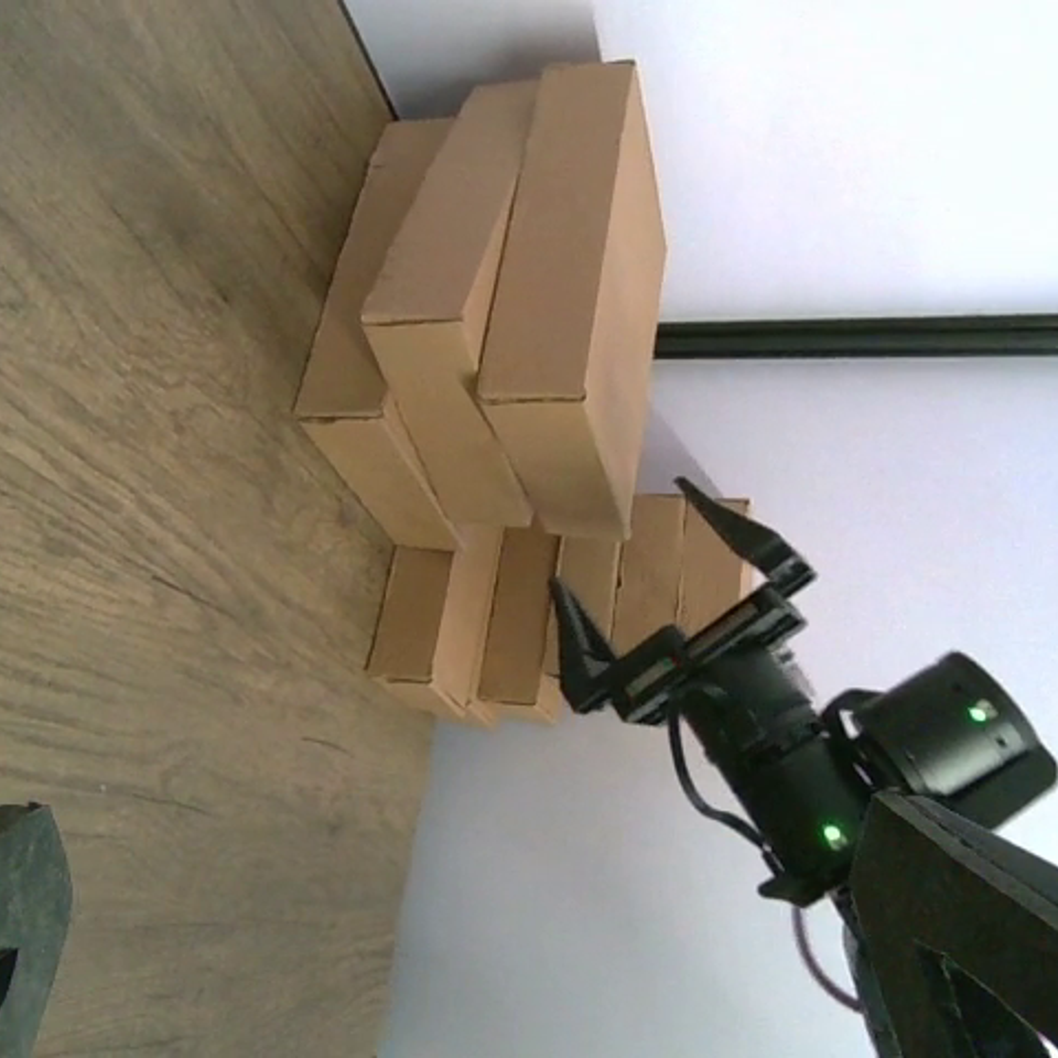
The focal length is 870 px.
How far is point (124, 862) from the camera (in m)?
0.42
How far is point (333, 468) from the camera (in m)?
0.59
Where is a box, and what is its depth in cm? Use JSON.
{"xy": [563, 384], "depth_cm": 47.0}
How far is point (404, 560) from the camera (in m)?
0.68
